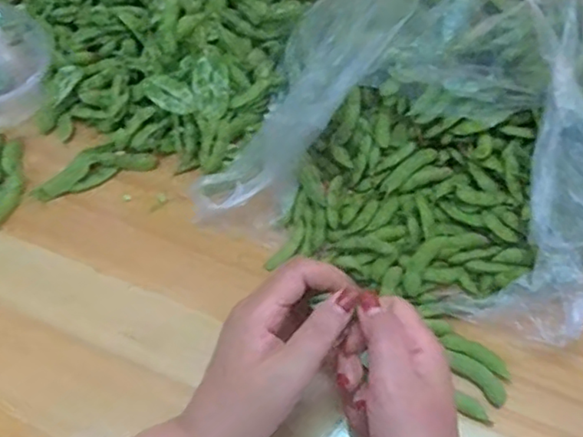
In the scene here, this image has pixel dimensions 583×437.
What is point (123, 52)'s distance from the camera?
0.618 meters

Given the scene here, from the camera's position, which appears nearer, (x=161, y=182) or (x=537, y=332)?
(x=537, y=332)

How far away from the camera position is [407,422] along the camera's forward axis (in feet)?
1.073

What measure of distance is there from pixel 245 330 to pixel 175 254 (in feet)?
0.546

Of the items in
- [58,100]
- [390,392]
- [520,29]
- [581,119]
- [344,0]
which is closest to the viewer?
[390,392]

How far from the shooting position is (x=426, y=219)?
491 mm

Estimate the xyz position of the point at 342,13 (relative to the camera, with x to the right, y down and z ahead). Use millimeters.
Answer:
(47, -174, 526)

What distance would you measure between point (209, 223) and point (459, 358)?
0.231m

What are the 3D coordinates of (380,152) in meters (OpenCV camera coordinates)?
(0.078, -0.056, 0.511)

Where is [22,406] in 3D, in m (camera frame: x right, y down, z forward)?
(-0.187, 0.137, 0.480)

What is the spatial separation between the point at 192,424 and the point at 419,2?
0.366 meters

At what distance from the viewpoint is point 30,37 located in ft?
2.104

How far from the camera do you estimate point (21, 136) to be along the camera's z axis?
60.7 centimetres

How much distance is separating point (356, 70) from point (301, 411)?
264mm

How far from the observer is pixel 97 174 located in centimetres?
56.1

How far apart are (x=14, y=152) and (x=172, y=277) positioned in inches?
7.21

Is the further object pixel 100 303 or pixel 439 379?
pixel 100 303

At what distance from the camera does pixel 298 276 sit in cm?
37.8

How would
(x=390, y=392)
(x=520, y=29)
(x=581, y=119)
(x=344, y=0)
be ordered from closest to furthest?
(x=390, y=392) → (x=581, y=119) → (x=520, y=29) → (x=344, y=0)

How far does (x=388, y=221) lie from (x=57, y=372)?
0.893 feet

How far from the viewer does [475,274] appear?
18.11 inches

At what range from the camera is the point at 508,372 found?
42.4 centimetres

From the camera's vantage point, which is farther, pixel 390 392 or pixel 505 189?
pixel 505 189
